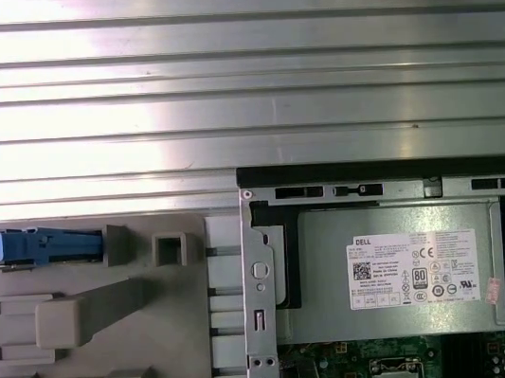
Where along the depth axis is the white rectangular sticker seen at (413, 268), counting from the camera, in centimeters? 21.8 cm
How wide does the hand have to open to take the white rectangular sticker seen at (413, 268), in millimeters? 41 mm
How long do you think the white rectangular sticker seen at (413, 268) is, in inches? 3.0 in
